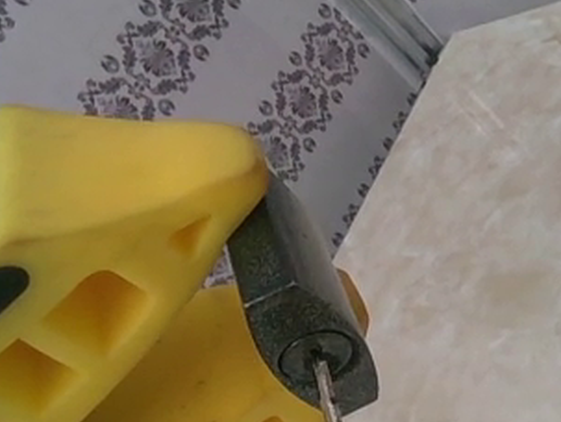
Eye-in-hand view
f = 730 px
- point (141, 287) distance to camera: 3.8 inches
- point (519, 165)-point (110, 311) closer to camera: point (110, 311)
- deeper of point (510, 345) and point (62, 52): point (62, 52)
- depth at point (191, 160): 4.0 inches
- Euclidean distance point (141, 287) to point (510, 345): 14.7 inches
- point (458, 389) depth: 17.3 inches
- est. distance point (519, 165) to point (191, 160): 18.2 inches
